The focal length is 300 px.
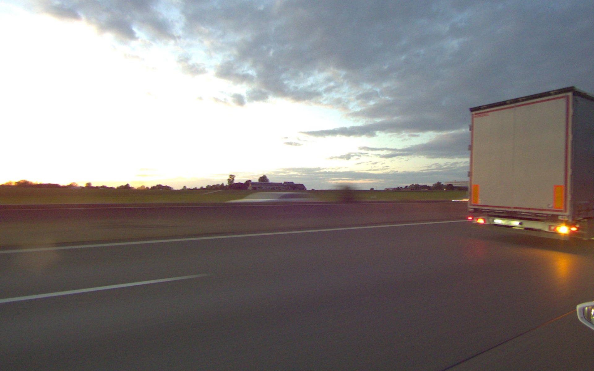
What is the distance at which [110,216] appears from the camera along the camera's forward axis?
321 inches

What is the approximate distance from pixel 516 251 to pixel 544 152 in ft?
7.62

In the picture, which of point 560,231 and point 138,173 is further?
point 138,173

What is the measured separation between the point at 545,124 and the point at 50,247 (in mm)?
11447

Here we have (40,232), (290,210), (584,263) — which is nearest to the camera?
(584,263)

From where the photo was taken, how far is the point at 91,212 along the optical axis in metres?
7.96

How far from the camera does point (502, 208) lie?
21.2 feet

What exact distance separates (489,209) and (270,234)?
600cm

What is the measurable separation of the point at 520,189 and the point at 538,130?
1327 millimetres

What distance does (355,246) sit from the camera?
774cm

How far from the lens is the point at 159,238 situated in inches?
328

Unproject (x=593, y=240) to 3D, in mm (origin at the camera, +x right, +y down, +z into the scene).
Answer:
(8205, 1409, 8483)

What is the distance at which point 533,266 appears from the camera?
6521 mm

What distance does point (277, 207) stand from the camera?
10.7m

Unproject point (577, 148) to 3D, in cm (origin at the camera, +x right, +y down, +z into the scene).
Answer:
(701, -94, 767)

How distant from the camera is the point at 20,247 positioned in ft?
22.9

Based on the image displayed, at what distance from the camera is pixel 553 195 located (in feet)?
22.5

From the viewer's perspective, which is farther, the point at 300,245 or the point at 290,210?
the point at 290,210

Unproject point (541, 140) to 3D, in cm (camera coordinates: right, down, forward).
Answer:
(536, -99, 673)

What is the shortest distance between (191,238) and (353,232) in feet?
16.5

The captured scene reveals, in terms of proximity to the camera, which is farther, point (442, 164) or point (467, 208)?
point (442, 164)

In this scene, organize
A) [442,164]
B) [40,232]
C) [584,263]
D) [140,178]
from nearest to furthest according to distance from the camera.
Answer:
[584,263] < [40,232] < [442,164] < [140,178]

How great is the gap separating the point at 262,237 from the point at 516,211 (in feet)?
21.3
